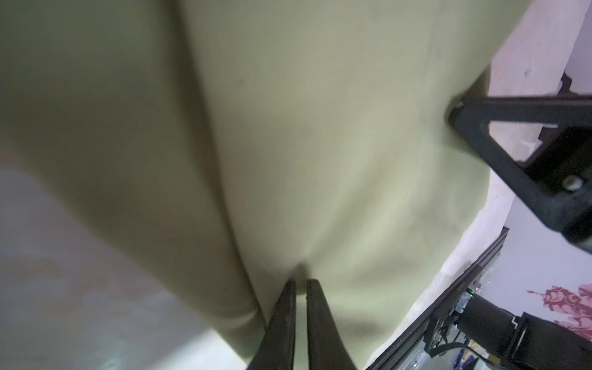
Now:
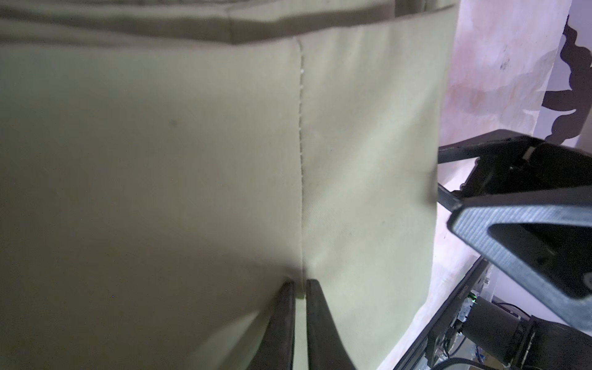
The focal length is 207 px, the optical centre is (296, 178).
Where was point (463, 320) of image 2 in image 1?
[461, 312]
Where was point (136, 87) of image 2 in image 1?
out of view
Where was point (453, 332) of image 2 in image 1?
[450, 321]
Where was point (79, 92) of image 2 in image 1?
out of view
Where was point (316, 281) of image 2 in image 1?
on the gripper
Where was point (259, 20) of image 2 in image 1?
out of view
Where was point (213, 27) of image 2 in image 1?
out of view
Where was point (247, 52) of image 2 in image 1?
out of view
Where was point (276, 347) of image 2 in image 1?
on the gripper
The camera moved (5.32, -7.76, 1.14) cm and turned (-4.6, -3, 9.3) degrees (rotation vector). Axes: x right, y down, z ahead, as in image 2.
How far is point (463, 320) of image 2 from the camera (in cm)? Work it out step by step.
In image 1: (461, 312)
Lens distortion: small, but non-square pixels can throw off triangulation
Depth ≈ 31.3 cm
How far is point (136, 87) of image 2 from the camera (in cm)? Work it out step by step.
In image 1: out of view, so can't triangulate
Depth ≈ 5.4 cm
